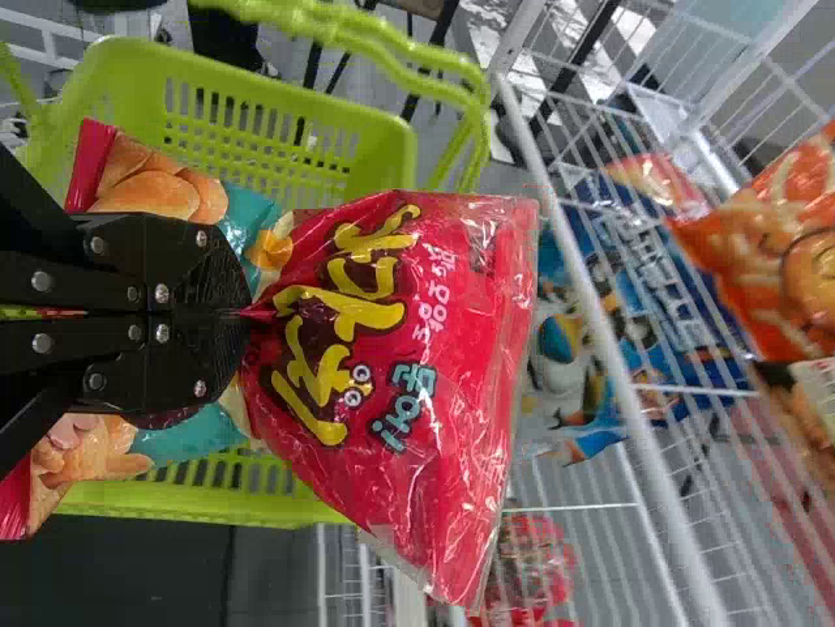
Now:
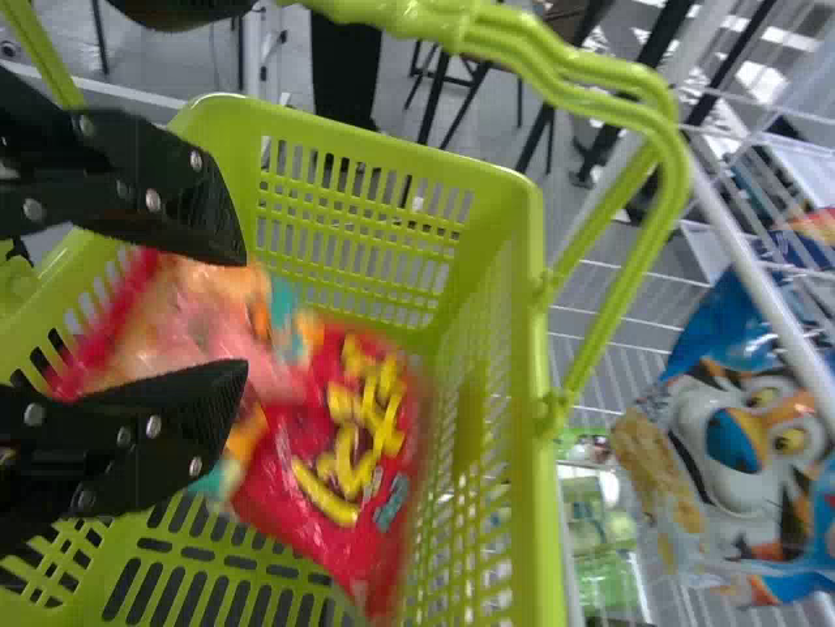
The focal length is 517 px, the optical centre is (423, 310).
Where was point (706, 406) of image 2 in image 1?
[539, 316]
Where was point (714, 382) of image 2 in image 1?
[546, 297]
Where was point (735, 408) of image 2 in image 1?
[558, 315]
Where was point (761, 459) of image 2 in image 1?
[573, 352]
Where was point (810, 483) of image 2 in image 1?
[604, 366]
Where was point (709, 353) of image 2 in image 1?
[545, 275]
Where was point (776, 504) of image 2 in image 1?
[581, 383]
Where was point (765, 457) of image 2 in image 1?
[576, 350]
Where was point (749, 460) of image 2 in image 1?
[566, 353]
